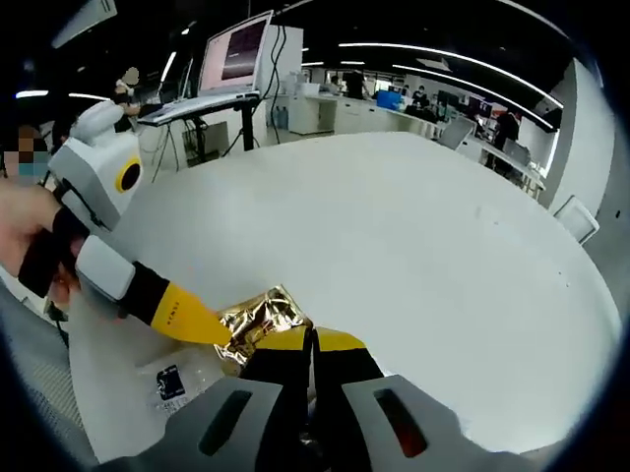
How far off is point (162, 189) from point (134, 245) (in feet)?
0.489

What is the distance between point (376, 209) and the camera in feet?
0.856

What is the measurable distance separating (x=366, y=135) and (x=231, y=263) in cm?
62.9

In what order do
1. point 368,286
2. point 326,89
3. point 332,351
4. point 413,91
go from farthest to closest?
point 413,91 → point 326,89 → point 368,286 → point 332,351

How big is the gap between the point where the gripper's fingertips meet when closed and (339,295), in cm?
3.5

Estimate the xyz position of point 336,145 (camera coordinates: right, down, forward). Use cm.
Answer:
(6.1, -23.1, 48.7)

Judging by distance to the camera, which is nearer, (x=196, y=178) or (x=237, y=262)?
(x=237, y=262)

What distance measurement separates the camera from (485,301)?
15.0 cm

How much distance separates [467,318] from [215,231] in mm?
268

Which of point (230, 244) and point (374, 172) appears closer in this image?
point (230, 244)

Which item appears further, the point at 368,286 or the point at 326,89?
the point at 326,89

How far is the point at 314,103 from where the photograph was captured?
2.963 m

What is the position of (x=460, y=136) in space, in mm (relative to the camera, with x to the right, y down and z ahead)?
(1273, -866, 1299)

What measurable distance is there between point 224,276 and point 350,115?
274.0 cm

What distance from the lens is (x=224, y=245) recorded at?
0.644 ft

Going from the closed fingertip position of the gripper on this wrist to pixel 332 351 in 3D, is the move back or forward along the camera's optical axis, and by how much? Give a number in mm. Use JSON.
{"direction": "back", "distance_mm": 50}

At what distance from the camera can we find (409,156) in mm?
479

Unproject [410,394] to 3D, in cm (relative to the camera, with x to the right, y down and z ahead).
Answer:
(3.1, 4.9, 4.5)

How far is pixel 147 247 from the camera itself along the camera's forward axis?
0.605ft

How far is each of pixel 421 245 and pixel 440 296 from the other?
0.229ft

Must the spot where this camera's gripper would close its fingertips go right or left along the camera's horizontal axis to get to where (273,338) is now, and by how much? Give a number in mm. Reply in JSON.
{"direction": "left", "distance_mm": 30}

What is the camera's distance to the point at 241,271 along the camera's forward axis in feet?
0.567

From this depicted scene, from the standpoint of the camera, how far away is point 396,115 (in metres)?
2.016

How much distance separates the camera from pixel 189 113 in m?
0.310

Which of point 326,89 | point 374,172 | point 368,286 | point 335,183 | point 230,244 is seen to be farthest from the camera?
point 326,89

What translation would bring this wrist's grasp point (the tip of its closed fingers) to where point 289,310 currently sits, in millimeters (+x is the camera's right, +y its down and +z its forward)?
(-27, -3, 13)

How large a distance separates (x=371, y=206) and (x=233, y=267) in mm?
189
